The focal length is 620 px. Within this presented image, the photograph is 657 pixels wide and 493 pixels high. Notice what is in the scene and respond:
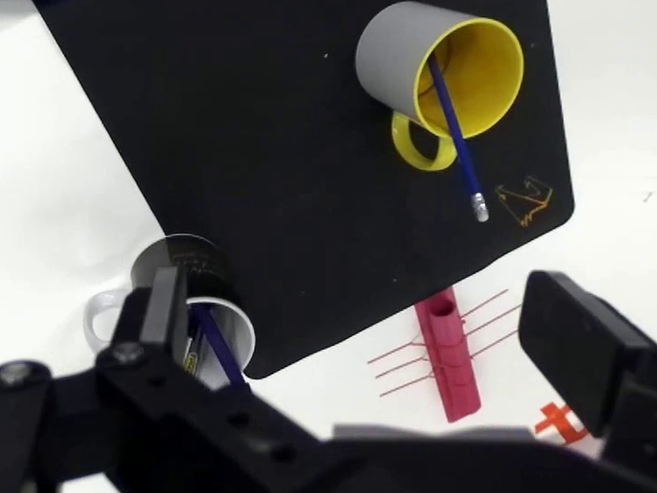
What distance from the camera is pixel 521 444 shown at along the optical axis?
9.3cm

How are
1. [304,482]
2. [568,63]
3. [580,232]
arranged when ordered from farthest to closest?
[580,232] > [568,63] > [304,482]

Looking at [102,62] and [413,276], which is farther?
[413,276]

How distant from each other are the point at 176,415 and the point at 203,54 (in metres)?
0.396

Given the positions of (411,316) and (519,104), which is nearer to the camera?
(519,104)

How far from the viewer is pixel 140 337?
0.395 ft

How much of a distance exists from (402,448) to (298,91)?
1.402ft

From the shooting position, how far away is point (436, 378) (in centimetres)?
70.3

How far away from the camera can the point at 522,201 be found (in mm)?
629

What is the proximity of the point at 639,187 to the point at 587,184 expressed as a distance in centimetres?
6.6

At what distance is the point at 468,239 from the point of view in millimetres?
626

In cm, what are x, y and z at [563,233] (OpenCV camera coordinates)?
(23.4, -1.4, 67.2)

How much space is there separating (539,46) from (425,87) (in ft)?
0.420

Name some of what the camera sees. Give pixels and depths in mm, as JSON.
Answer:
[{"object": "blue pen", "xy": [456, 126], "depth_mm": 442}]

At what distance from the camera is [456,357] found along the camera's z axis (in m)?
0.668

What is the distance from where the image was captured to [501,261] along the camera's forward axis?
65.9 centimetres

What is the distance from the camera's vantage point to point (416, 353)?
2.229 feet

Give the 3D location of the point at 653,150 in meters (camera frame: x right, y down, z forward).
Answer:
(0.314, -0.096, 0.661)
